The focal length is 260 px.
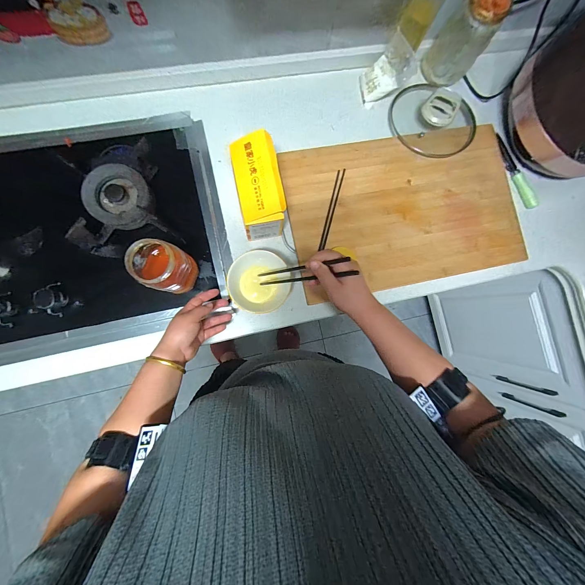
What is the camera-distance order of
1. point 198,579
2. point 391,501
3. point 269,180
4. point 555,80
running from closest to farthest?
point 198,579 → point 391,501 → point 269,180 → point 555,80

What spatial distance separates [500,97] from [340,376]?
83.8cm

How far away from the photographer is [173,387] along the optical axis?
1.286 ft

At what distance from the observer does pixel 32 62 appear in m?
0.497

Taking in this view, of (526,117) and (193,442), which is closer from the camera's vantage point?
(193,442)

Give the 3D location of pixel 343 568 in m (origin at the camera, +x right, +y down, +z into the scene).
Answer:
(0.031, 0.165, 0.157)

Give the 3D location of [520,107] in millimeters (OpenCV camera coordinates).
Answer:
(534, -434, 614)

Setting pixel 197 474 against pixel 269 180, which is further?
pixel 269 180

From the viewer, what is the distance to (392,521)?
17.5cm

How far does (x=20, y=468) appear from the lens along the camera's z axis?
4.105 feet

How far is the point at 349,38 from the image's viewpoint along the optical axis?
1.913 feet

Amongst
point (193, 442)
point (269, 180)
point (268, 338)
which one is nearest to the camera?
point (193, 442)

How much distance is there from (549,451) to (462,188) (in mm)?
596

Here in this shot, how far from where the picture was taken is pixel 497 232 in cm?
62.9

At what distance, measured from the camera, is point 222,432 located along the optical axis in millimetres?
247

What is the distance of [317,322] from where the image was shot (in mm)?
1365

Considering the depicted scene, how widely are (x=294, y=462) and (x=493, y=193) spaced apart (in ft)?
2.461

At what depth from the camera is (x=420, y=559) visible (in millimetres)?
156

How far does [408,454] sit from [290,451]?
0.323 feet

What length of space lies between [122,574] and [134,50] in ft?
2.528

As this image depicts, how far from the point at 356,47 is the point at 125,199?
61.3 centimetres

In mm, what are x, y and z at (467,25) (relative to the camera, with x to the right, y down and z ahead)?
(354, -540, 529)

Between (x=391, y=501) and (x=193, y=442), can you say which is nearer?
(x=391, y=501)
